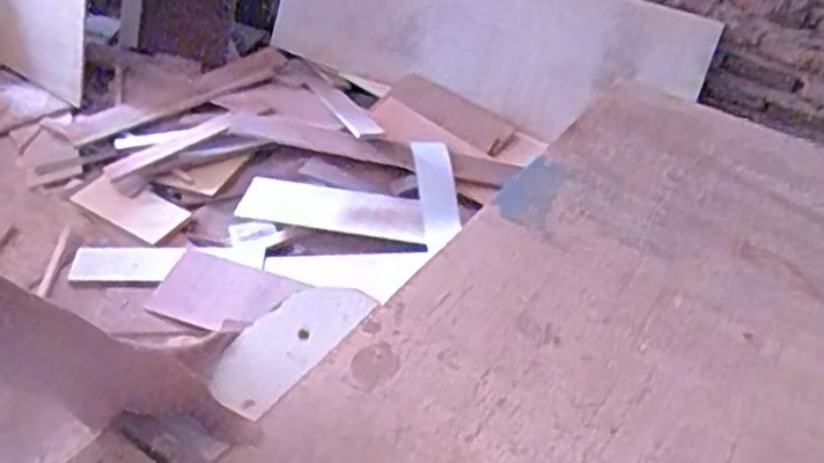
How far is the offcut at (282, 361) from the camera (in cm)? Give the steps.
Opposite edges: (221, 404), (346, 288)
Real span ≈ 15.0 cm
Span in pixels = √((346 − 221)² + (404 − 288)²) = 171 px
Focal length ≈ 830 px
Distance from the camera = focal length × real span ÷ span in pixels = 830 × 15.0 ÷ 171 = 72.8 cm
